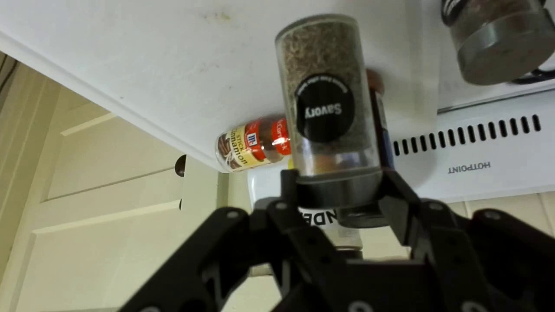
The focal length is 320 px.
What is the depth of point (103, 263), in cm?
87.5
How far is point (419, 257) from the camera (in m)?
0.110
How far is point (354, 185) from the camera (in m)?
0.142
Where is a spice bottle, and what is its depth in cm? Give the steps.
Location: (253, 146)
Edge pixels: (247, 123), (257, 166)
Apparent size = sqrt((257 - 247)^2 + (166 - 123)^2) = 44 px
Actual size ≈ 4.3 cm
Distance from the camera = focal length * actual size / apparent size = 320 * 4.3 / 44 = 31.3 cm
